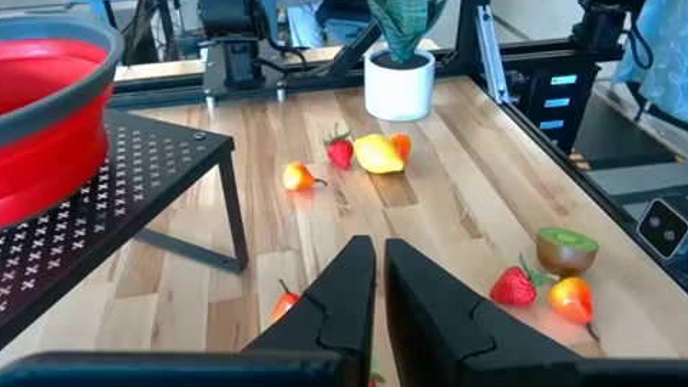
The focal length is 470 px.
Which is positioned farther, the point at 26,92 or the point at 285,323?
the point at 26,92

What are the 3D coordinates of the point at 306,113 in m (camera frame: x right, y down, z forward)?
(-0.057, -0.118, 0.685)

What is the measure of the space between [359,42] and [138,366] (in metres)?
0.742

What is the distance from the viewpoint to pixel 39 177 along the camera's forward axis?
254mm

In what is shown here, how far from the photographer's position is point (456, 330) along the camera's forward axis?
6.5 cm

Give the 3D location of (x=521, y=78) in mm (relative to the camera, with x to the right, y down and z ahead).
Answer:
(309, -202, 811)

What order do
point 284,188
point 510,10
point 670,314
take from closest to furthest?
1. point 670,314
2. point 284,188
3. point 510,10

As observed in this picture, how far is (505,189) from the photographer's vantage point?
525 mm

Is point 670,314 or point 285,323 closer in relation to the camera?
point 285,323

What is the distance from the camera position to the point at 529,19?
3295 millimetres

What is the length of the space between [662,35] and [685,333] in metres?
2.729

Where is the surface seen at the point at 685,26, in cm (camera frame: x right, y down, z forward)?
(169.8, -83.0, 229.7)

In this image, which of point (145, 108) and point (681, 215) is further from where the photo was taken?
point (145, 108)

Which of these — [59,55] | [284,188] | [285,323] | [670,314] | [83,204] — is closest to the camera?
[285,323]

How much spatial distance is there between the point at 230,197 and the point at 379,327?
0.162m

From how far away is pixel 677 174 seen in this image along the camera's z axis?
216.6cm

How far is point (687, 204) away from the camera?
41.0 centimetres

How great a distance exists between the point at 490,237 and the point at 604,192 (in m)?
0.160

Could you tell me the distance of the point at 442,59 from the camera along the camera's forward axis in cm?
80.0

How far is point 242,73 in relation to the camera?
0.706m

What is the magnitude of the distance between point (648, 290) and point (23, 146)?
0.472m

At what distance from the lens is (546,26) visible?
3166 millimetres

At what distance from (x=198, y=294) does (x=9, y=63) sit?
235 millimetres
